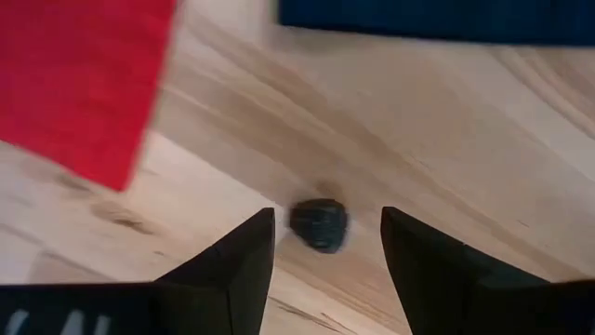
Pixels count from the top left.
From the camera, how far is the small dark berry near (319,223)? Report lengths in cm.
12.9 cm
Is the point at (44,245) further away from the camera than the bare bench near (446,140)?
yes
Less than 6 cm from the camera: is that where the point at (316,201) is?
no
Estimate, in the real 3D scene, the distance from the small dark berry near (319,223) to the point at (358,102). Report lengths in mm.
53 mm
